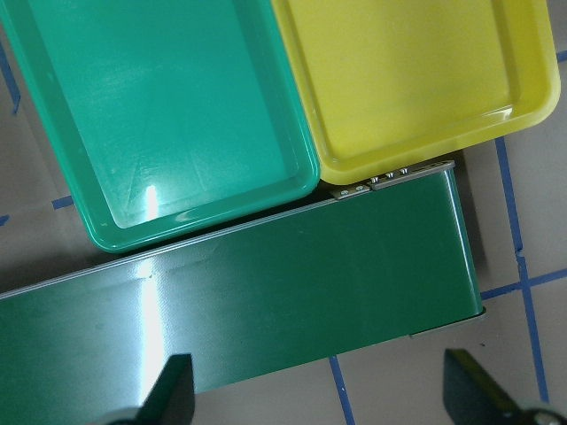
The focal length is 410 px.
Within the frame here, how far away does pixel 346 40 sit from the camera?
0.422 meters

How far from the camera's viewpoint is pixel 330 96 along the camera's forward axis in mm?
431

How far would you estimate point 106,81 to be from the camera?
42.2 cm

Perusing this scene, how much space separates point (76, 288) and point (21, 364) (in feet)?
0.328

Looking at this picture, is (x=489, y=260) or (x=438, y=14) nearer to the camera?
(x=438, y=14)

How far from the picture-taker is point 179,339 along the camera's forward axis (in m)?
0.406

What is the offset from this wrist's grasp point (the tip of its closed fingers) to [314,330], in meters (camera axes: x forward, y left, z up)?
(0.247, -0.015, -0.060)

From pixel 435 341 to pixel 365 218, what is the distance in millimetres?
205

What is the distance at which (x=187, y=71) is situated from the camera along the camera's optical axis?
0.421 m

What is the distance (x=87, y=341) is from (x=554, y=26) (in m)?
0.577

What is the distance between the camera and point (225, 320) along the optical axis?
0.404 metres

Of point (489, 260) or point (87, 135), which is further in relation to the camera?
point (489, 260)

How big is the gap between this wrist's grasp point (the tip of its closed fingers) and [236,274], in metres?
0.245

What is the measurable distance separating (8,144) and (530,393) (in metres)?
0.673

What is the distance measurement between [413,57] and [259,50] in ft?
0.525

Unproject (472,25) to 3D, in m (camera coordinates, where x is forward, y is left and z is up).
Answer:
(0.421, -0.190, 0.190)

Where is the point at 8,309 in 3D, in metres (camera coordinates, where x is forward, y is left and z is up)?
(0.396, 0.273, -0.097)

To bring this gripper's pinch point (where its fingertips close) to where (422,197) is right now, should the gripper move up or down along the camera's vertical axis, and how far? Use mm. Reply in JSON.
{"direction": "up", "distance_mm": 71}

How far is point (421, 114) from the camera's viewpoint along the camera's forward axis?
0.437m

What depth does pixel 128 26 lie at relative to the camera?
412 millimetres

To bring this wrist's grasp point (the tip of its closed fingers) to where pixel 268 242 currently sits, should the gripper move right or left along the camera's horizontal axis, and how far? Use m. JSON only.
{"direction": "left", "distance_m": 0.030}

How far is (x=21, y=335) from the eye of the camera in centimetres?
40.1

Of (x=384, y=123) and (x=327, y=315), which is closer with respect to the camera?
(x=327, y=315)

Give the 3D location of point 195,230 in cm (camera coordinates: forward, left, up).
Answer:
(43.6, 9.9, -2.2)

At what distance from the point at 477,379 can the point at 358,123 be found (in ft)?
1.137
